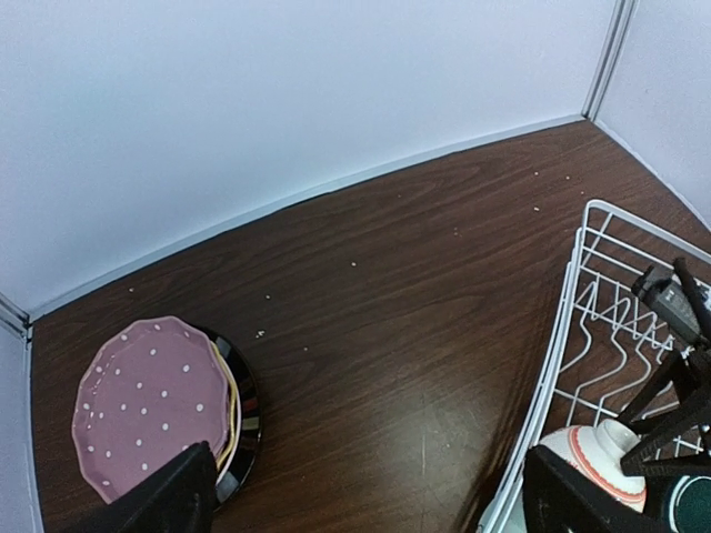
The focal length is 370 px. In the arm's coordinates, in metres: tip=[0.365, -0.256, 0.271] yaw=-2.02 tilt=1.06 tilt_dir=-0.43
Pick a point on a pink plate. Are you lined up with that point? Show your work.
Pink plate: pixel (151, 399)
Going straight down, the gripper lands at: (377, 502)
Error right in the image ≈ -0.218 m
Error up in the image ≈ 0.074 m
Image right, in the arm's axes = (cos(yaw), sin(yaw)) = (cos(-2.02), sin(-2.02)) = (-0.434, -0.901)
Image up, in the arm's axes = (-sin(yaw), cos(yaw)) = (0.901, -0.434)
Move = error right * image right + error up * image up = -0.218 * (-0.434, -0.901) + 0.074 * (0.901, -0.434) = (0.161, 0.164) m
Goal = tip + move = (0.365, -0.256) + (0.161, 0.164) = (0.526, -0.092) m
Distance to move = sqrt(0.161^2 + 0.164^2) = 0.230 m
Lined up (within 0.02 m)? 0.230 >= 0.02, so no
